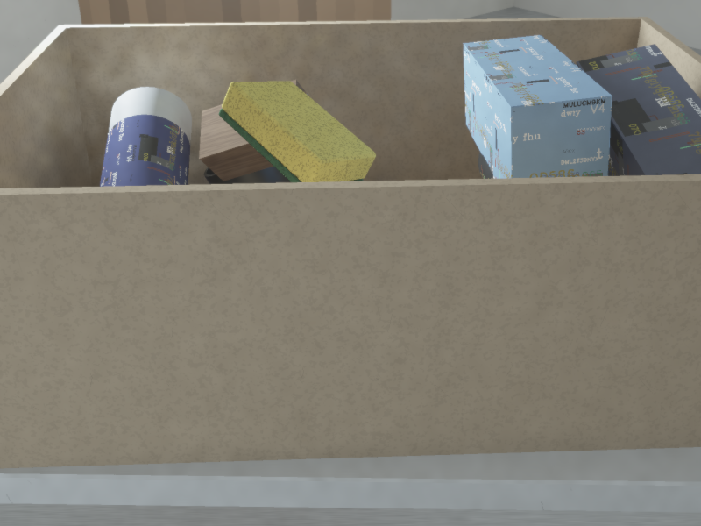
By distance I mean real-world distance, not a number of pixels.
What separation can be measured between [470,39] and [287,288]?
17.08 inches

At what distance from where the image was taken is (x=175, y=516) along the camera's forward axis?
4.950 feet

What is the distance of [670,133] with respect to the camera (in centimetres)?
62.0

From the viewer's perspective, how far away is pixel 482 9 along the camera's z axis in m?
4.584

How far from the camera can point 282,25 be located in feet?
2.819

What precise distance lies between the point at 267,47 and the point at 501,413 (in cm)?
45.8

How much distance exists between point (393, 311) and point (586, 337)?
0.136 meters

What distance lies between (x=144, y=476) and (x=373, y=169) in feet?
1.477

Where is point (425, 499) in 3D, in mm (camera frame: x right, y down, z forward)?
(55, 172, 620)

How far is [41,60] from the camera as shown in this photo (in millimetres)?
775

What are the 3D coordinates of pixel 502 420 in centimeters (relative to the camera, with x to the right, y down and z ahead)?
(11.1, 11.4, 61.9)

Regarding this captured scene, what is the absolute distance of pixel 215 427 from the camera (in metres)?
0.612

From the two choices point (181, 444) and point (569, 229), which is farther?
point (181, 444)

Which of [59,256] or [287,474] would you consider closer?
[59,256]

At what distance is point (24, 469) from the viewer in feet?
2.043

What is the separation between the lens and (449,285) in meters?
0.560

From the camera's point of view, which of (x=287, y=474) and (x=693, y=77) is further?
(x=693, y=77)
